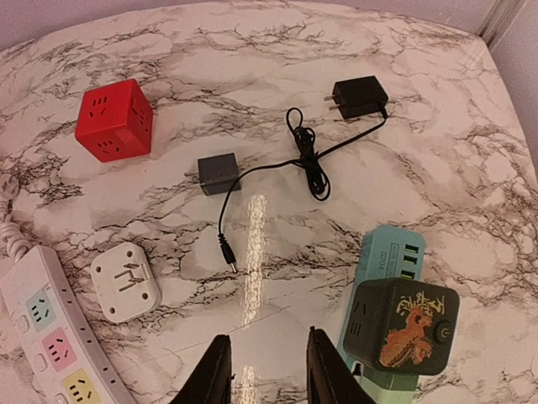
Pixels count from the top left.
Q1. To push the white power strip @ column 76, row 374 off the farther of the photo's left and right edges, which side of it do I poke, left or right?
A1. left

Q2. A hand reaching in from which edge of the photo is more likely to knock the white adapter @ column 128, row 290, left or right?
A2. left

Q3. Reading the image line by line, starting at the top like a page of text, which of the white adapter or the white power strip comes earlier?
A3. the white adapter

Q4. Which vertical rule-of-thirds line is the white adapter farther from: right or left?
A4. right

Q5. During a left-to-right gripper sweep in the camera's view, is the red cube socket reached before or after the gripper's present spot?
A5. before

